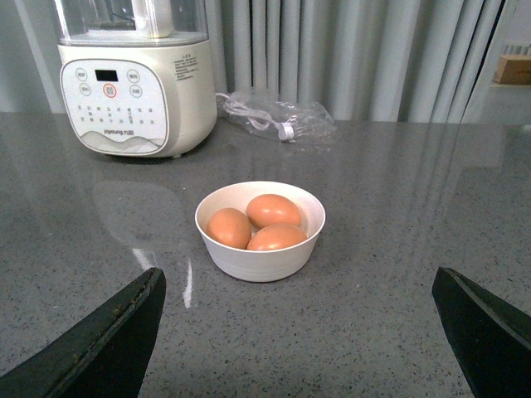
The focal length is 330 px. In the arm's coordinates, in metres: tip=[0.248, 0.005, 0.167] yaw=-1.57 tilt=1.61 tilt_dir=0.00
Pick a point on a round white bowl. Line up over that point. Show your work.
Round white bowl: at (261, 258)
Where the gripper would land: below the image
Error right in the image ≈ -0.014 m
Error up in the image ≈ 0.132 m
Image right, in the arm's axes = (cos(yaw), sin(yaw)) = (cos(-1.57), sin(-1.57)) = (0.001, -1.000)
Image up, in the arm's axes = (-sin(yaw), cos(yaw)) = (1.000, 0.001)
Move = error right · image right + error up · image up = -0.014 · (0.001, -1.000) + 0.132 · (1.000, 0.001) = (0.132, 0.014) m
New position = tip + move = (0.248, 0.005) + (0.132, 0.014) = (0.380, 0.019) m
Length of the move = √(0.132² + 0.014²) = 0.133 m
Lined up before moving (within 0.02 m)? 0.133 ≥ 0.02, so no
